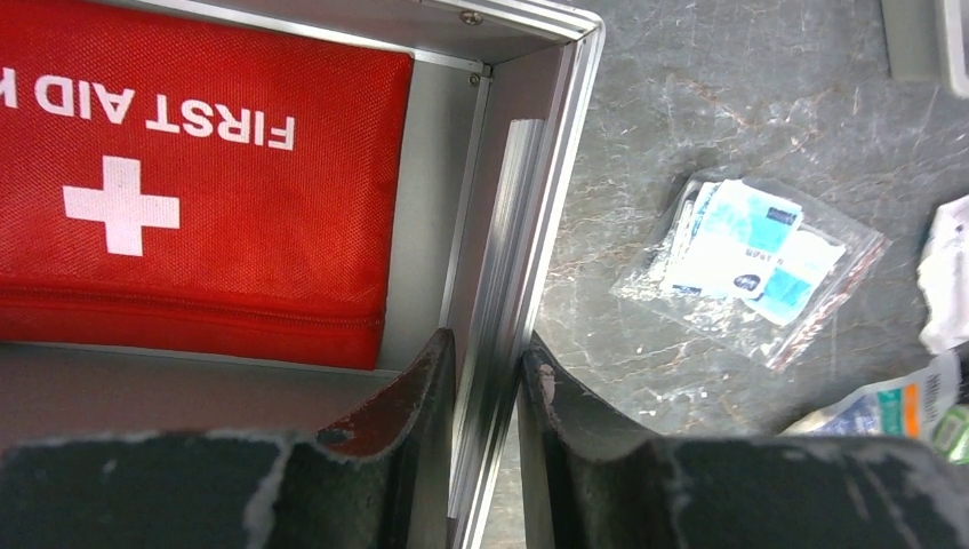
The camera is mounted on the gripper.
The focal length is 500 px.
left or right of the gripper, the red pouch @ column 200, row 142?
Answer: left
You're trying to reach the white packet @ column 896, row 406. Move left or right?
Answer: right
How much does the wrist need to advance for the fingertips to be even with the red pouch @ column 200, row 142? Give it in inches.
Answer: 2.9 inches
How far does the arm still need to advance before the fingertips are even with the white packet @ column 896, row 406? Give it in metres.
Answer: 0.041 metres
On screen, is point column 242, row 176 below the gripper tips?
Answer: no
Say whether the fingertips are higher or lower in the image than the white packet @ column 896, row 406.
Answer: higher
